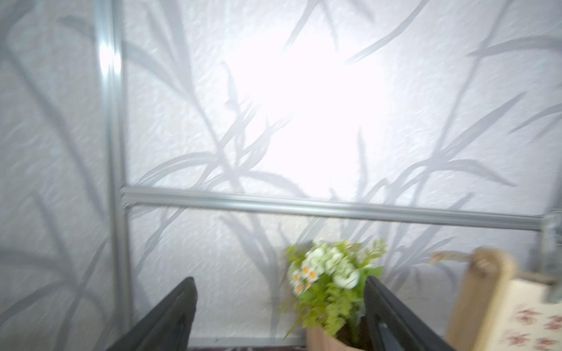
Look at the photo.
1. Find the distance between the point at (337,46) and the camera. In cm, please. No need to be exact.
It's about 46 cm away.
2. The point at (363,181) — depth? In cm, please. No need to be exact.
The point at (363,181) sits about 53 cm away.
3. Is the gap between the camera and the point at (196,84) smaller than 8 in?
nope
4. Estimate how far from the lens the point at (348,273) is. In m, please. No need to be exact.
Around 0.38 m.
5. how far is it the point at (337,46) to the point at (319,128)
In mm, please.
roughly 179 mm
